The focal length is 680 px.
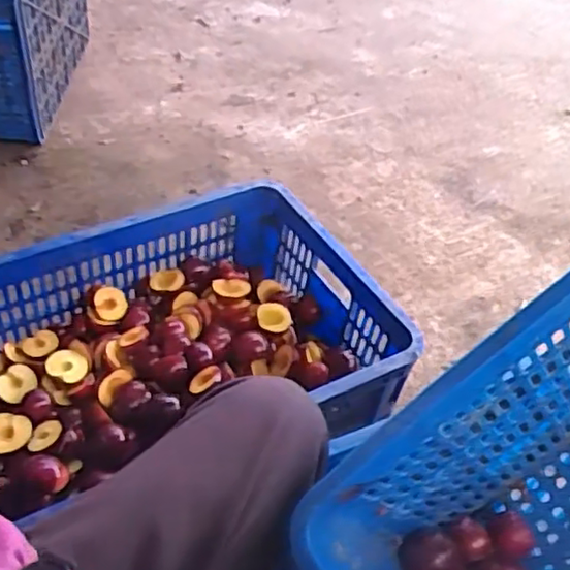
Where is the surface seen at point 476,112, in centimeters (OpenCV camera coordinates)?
(48.0, -43.7, 179.0)

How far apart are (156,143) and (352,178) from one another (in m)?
0.47

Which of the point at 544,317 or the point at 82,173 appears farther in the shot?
the point at 82,173

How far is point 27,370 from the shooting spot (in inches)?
33.62

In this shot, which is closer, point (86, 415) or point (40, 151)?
point (86, 415)

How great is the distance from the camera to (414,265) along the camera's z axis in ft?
4.47

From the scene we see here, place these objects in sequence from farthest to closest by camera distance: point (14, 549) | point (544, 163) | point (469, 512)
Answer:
point (544, 163) → point (469, 512) → point (14, 549)

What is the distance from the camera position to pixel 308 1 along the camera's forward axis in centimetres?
218.8

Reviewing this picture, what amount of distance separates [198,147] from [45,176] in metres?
0.36

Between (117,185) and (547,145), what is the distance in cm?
102.4

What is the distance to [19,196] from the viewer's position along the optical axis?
4.544 feet

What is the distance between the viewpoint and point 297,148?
160.2cm

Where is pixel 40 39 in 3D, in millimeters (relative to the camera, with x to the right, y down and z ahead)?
(-527, -530, 1443)

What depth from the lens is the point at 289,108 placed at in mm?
1704

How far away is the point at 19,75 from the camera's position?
1.41 meters

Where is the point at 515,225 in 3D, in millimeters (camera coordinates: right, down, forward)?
(477, -123, 1480)

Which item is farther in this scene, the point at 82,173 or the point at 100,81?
the point at 100,81

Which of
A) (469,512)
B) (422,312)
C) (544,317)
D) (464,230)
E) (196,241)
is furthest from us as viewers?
(464,230)

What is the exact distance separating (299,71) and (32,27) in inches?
27.99

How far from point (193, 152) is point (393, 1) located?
1001mm

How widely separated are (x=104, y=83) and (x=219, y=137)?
15.02 inches

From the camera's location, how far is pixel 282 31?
2.03 metres

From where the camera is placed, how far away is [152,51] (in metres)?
1.93
